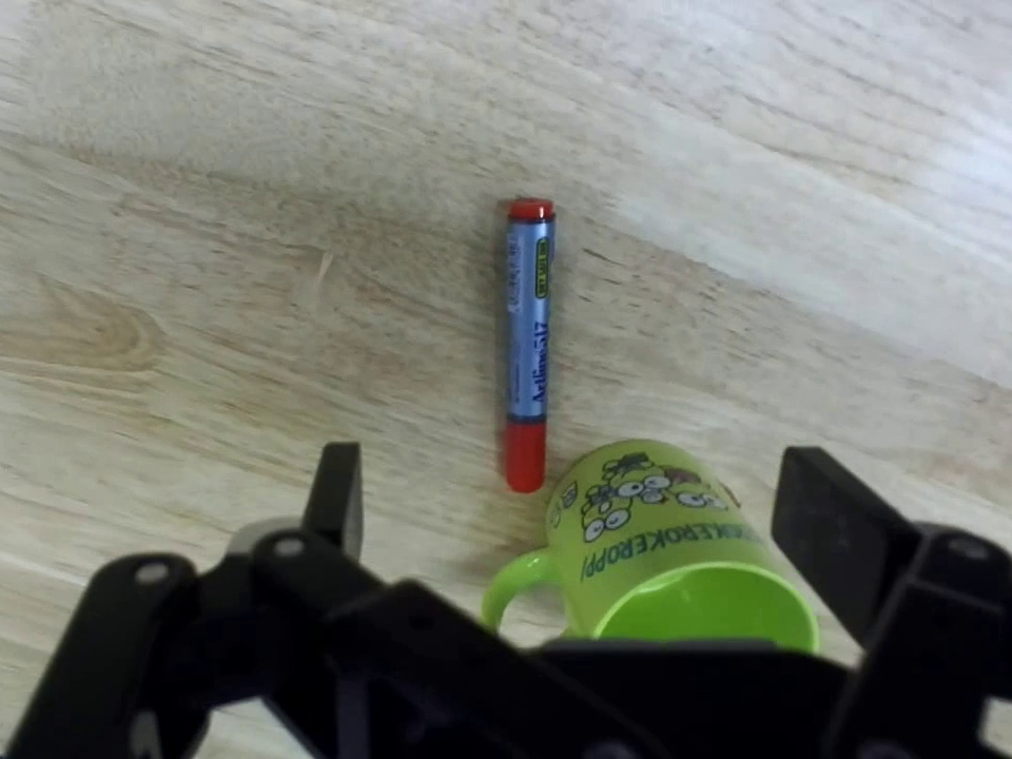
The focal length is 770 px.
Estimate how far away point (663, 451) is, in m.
0.346
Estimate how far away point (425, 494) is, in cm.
36.4
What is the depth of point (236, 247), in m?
0.317
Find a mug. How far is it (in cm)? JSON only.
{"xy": [657, 560], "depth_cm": 27.5}
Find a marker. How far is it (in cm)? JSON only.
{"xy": [530, 209], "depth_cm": 30.1}
